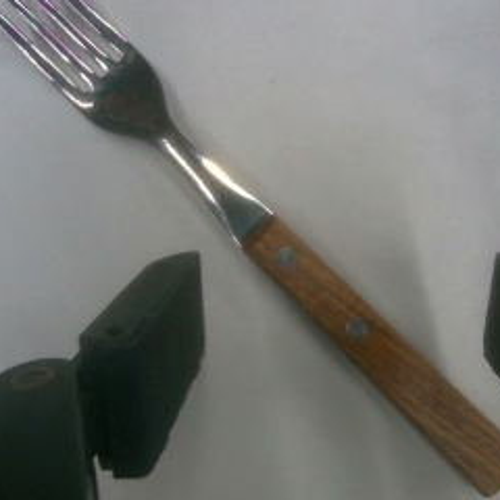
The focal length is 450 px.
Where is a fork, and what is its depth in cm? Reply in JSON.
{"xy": [84, 57], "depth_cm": 13.2}
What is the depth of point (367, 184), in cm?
13.5
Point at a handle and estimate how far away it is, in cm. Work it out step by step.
Location: (471, 442)
Edges: (365, 374), (401, 337)
Apparent span = √((401 − 365)² + (374 − 337)²) = 52 px
True span ≈ 1.4 cm
Distance = focal length × true span / apparent span = 450 × 1.4 / 52 = 12.1 cm
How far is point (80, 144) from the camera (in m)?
0.132
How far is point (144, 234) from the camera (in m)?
0.132
